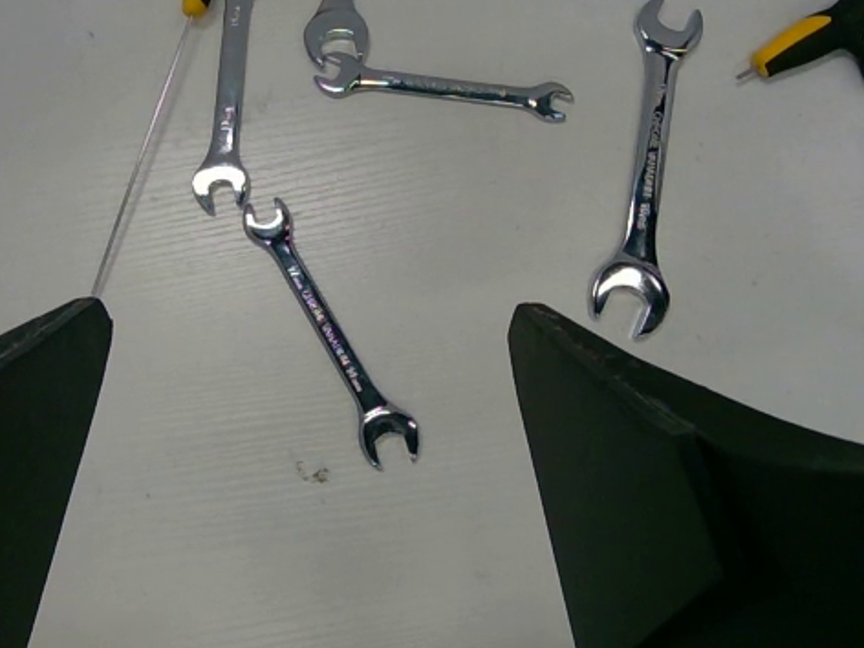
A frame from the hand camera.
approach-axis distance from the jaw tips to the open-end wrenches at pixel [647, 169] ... 6.9in
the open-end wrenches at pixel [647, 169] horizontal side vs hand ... right
